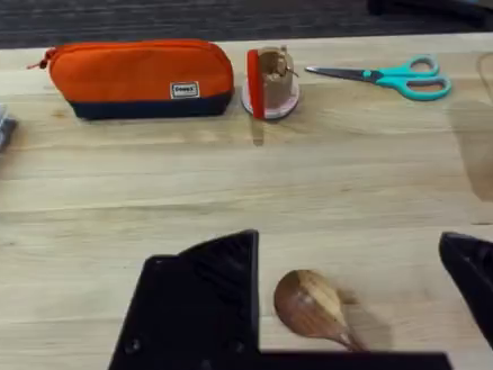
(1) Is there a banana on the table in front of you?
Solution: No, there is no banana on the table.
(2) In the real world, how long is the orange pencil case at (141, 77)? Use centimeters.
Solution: 23.2 cm.
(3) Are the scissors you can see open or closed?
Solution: The scissors' blades are closed.
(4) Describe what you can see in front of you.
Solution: You are looking down at a light wooden table. Along the far side are an orange and navy pouch, a tan object and a red-orange piece on a small whitish round base, and scissors with teal handles. A wooden spoon lies close to you, near the dark gripper parts at the bottom of the view.
